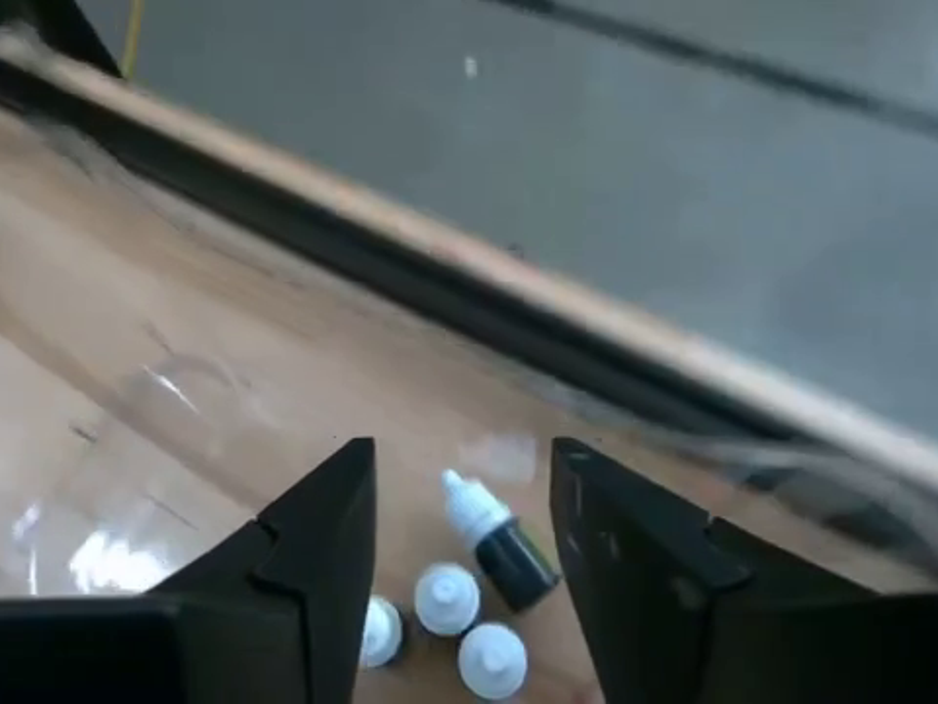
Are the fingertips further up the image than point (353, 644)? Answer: yes
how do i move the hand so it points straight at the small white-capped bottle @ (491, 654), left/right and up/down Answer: right: 0.010 m, down: 0.070 m
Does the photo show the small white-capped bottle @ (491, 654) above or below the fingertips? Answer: below
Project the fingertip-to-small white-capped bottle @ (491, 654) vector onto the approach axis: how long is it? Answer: about 0.026 m
